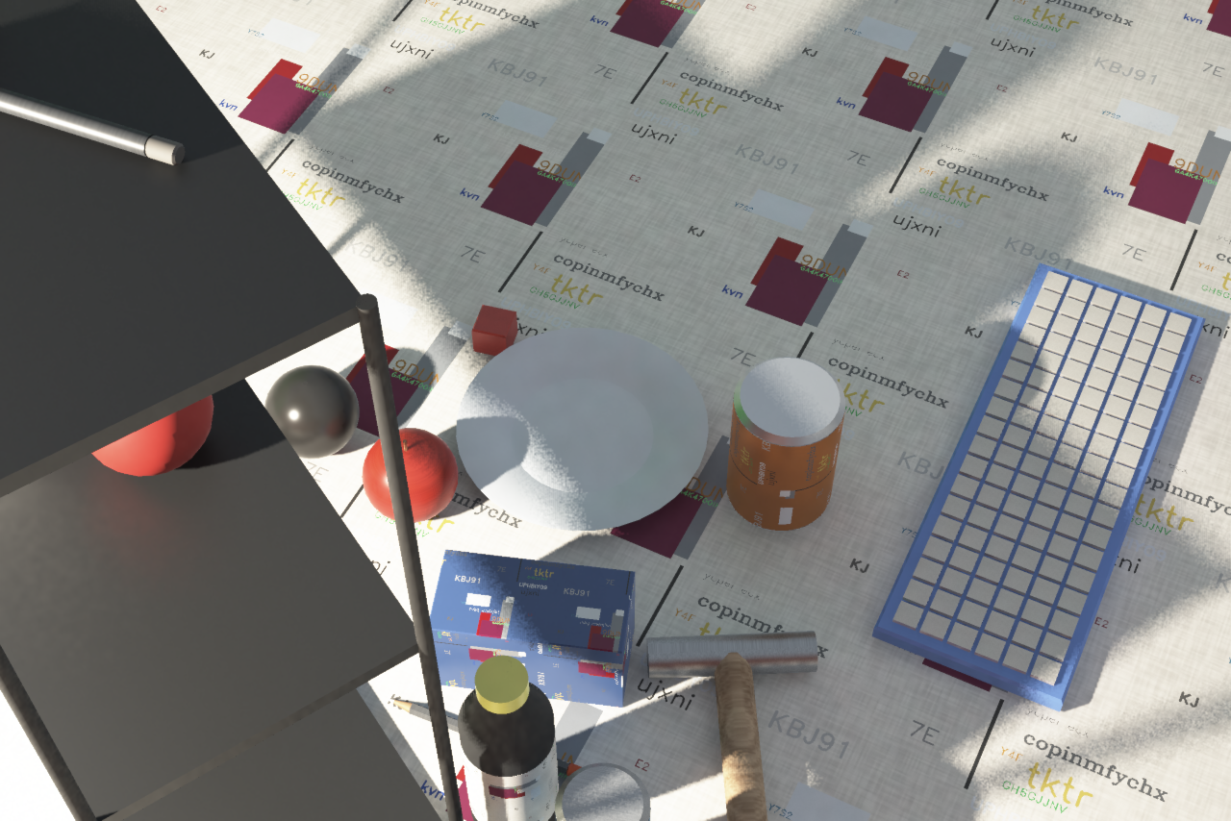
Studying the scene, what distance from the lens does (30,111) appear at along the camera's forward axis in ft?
2.46

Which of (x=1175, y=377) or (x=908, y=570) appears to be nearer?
(x=908, y=570)

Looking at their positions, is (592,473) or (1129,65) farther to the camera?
(1129,65)

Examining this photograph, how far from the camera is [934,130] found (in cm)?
150.2

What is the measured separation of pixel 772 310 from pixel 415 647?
56.1 centimetres

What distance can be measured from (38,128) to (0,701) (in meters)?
0.56

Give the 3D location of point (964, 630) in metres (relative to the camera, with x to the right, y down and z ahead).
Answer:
(0.230, 0.145, 1.200)

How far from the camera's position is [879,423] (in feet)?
4.34

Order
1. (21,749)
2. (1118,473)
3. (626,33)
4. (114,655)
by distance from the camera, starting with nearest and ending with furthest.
(114,655), (21,749), (1118,473), (626,33)

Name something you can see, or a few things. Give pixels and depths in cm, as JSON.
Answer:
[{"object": "keyboard", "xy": [1042, 487], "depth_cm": 127.1}, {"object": "hammer", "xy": [736, 697], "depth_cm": 116.1}]

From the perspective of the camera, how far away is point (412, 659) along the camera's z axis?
1.21 m

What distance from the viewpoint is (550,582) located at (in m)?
1.16

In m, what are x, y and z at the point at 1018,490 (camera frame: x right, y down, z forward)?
(0.281, 0.056, 1.266)

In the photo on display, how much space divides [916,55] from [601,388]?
1.480ft

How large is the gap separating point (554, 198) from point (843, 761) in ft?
1.74

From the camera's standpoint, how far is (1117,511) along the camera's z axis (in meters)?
1.26

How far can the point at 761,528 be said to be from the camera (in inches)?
49.94

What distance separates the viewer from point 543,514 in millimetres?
1259
